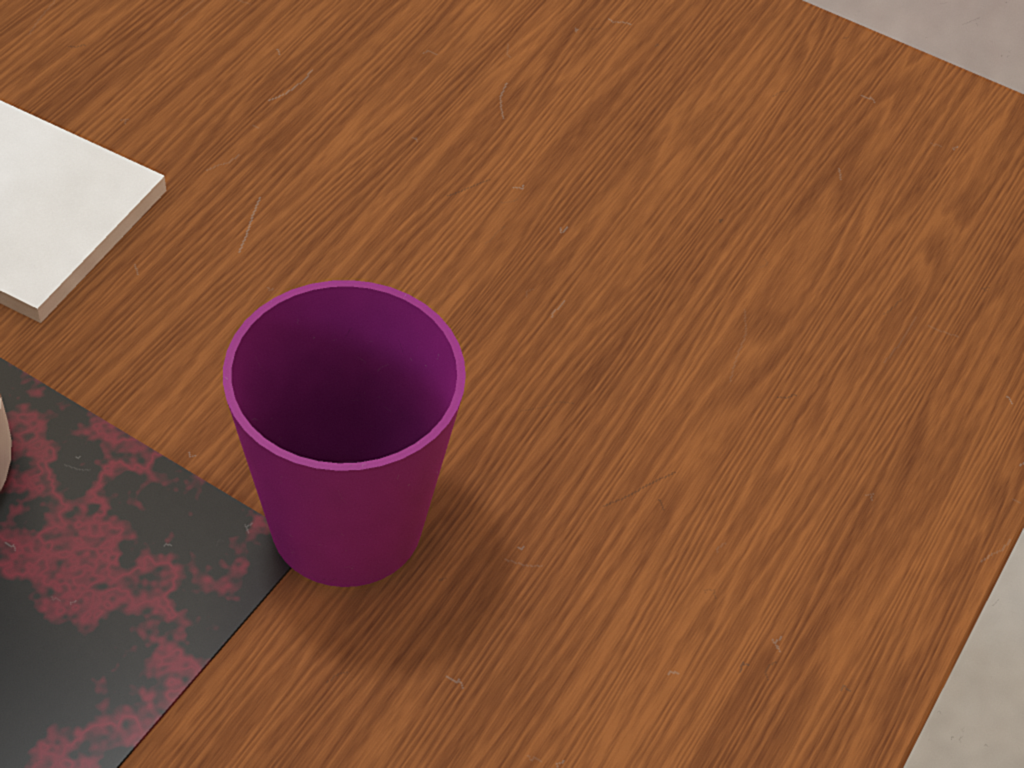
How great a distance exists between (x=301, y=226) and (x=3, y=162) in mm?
138

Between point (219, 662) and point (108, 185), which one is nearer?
point (219, 662)

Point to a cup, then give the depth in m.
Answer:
(344, 407), 0.695 m

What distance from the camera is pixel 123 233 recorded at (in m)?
0.79

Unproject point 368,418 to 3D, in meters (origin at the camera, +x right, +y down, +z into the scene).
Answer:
(-0.057, 0.014, 0.699)

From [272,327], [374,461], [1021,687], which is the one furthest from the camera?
[1021,687]

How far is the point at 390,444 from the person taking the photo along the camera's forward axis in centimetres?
70.3

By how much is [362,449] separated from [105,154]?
20.6 centimetres

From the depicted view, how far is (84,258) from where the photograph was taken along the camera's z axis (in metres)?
0.77

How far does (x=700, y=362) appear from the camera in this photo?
2.522 ft

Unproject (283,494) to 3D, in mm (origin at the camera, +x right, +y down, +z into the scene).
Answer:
(-81, 39, 629)

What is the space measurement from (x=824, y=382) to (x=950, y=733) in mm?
1037

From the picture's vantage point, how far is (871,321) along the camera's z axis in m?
0.79

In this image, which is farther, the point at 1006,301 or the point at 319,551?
the point at 1006,301

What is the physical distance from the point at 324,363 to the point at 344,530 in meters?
0.07

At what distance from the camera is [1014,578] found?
181.8 cm

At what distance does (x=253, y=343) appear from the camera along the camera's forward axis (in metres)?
0.64

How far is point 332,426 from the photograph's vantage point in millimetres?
701
